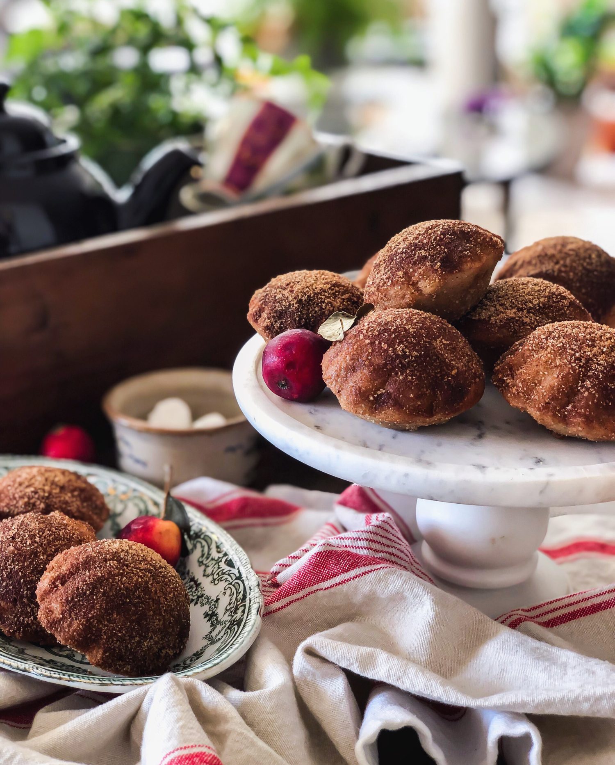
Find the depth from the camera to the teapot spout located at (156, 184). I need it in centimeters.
83.6 cm
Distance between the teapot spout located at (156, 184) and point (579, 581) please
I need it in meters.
0.377 m
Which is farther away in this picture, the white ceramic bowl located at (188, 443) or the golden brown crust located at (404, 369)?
the white ceramic bowl
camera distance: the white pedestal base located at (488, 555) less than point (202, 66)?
yes
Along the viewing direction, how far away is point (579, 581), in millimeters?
670 mm
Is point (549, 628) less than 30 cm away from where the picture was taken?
no
